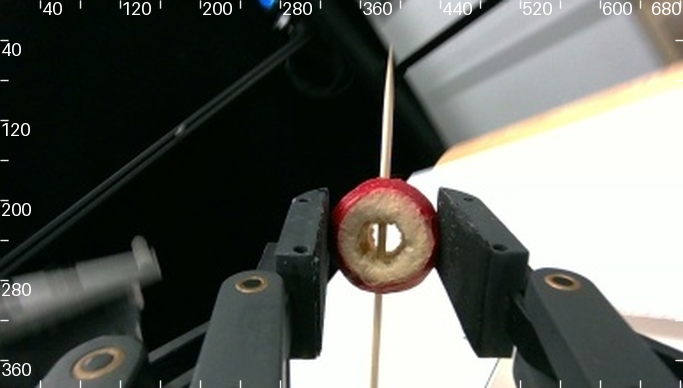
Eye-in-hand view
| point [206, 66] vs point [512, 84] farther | point [512, 84] |
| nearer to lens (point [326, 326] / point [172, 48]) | point [326, 326] |
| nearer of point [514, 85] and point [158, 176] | point [158, 176] |
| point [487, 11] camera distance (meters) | 1.1 |
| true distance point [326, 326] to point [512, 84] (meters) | 1.4 |
